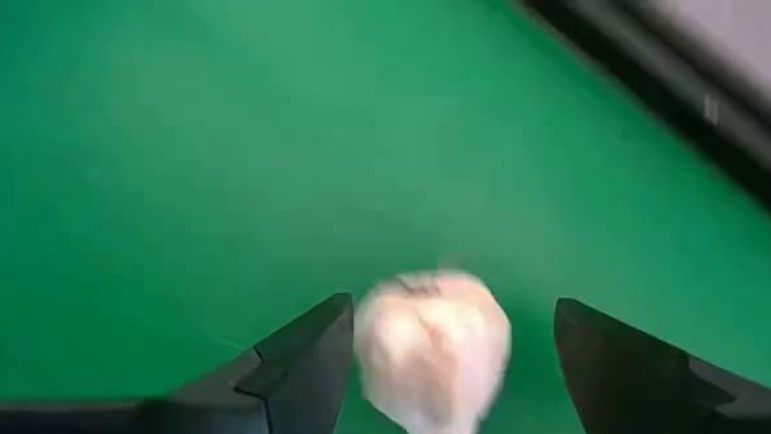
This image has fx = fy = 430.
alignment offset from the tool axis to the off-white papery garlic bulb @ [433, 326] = 0.6 centimetres to the left, then 0.8 centimetres down.
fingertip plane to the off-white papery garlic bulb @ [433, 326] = 0.5 centimetres.
